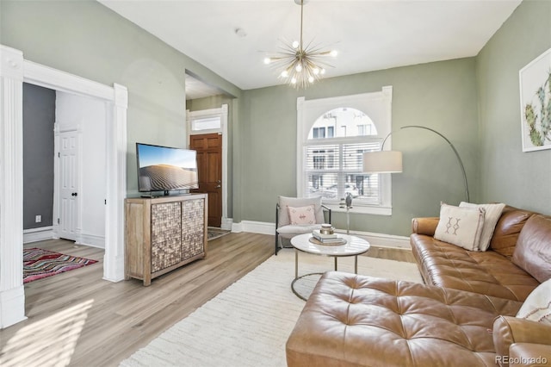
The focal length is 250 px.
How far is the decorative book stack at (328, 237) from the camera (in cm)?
256.6
